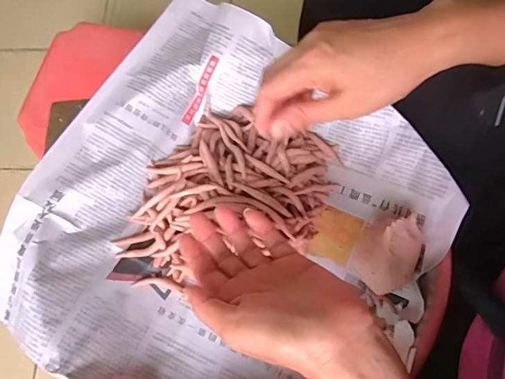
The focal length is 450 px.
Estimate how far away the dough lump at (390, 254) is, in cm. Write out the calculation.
Edge pixels: (384, 217), (383, 294)
Actual size ≈ 6.6 cm
Apparent size = √((384 − 383)² + (294 − 217)²) = 77 px
Distance = focal length × actual size ÷ apparent size = 450 × 6.6 ÷ 77 = 38.6 cm
